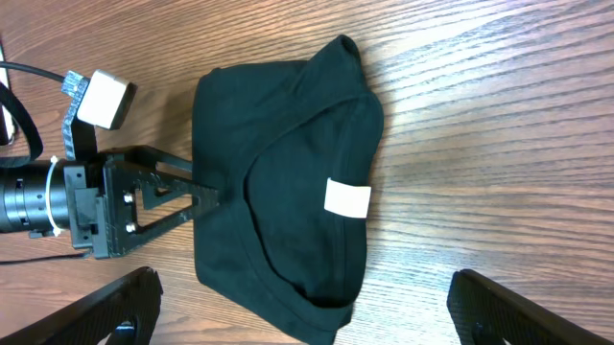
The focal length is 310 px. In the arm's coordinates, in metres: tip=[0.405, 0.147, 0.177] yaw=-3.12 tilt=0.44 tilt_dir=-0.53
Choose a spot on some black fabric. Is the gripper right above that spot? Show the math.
Black fabric: at (289, 116)
Spot straight below the gripper: (387, 172)
Error right in the picture ≈ -0.082 m
Error up in the picture ≈ 0.046 m
Picture right, in the arm's axes = (cos(yaw), sin(yaw)) = (cos(-3.12), sin(-3.12)) = (-1.000, -0.022)
Picture up, in the arm's axes = (-sin(yaw), cos(yaw)) = (0.022, -1.000)
Move = error right · picture right + error up · picture up = -0.082 · (-1.000, -0.022) + 0.046 · (0.022, -1.000) = (0.083, -0.044) m
Goal = tip + move = (0.405, 0.147) + (0.083, -0.044) = (0.488, 0.103) m
Length of the move = √(0.083² + (-0.044)²) = 0.094 m
Lined up (within 0.02 m)? 0.094 ≥ 0.02, so no
